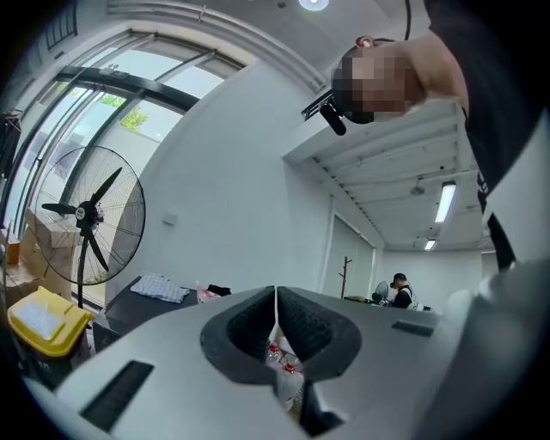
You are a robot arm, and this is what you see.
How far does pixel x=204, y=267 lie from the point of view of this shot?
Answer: 107 centimeters, roughly.
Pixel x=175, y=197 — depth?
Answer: That's 96 centimeters.
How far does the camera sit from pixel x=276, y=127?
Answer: Pixel x=276, y=127 sits about 164 centimeters away.
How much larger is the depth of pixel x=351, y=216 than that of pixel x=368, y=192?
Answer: Depth difference is 50 centimeters.
